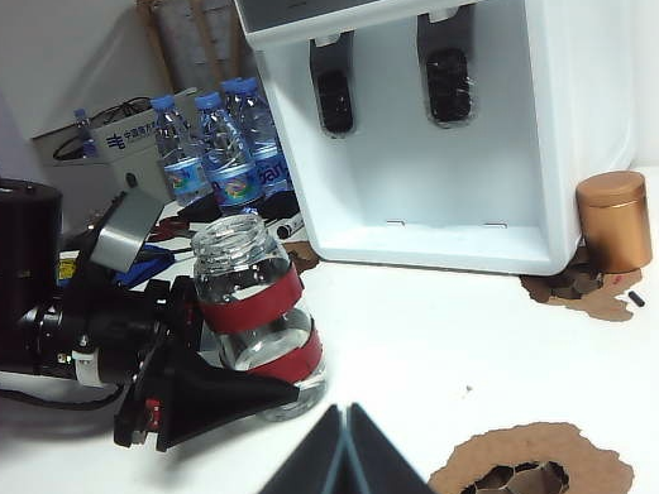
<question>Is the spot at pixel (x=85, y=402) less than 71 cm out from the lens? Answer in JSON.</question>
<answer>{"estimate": true}</answer>
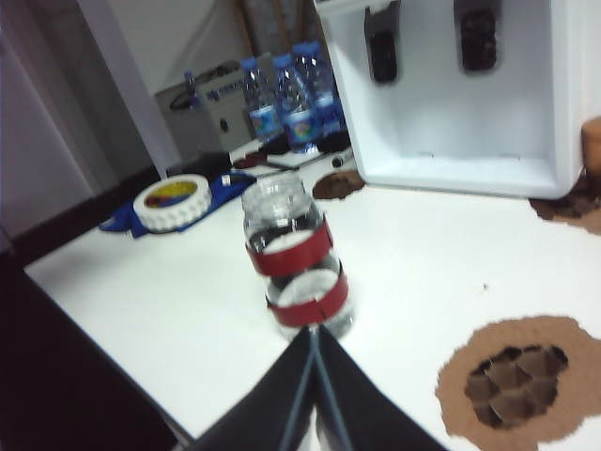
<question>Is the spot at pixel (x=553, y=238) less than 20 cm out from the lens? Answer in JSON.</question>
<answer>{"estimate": false}</answer>
